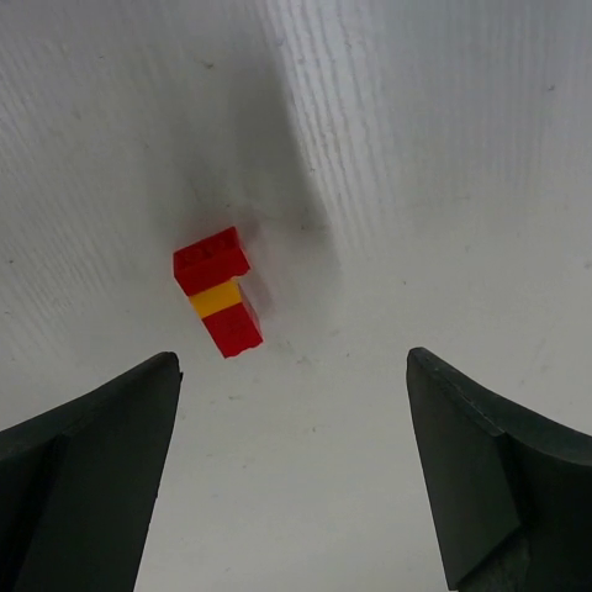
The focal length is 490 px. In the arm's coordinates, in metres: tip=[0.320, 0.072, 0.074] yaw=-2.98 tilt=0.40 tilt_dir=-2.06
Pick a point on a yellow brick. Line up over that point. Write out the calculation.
Yellow brick: at (221, 296)
Spot straight below the gripper: (265, 284)
Gap right in the image: about -0.018 m
Gap up in the image: about 0.007 m (as if seen from straight overhead; perspective puts the point's pixel below the landing spot)
Image right, in the arm's axes = (cos(yaw), sin(yaw)) = (cos(-2.98), sin(-2.98)) = (-0.987, -0.161)
Image up, in the arm's axes = (-sin(yaw), cos(yaw)) = (0.161, -0.987)
Move = gap right * image right + gap up * image up = -0.018 * (-0.987, -0.161) + 0.007 * (0.161, -0.987) = (0.019, -0.004) m
Goal = tip + move = (0.320, 0.072) + (0.019, -0.004) = (0.339, 0.068) m
Distance to move = sqrt(0.019^2 + (-0.004)^2) = 0.019 m
Lined up before the move (within 0.02 m)? 0.019 < 0.02, so yes
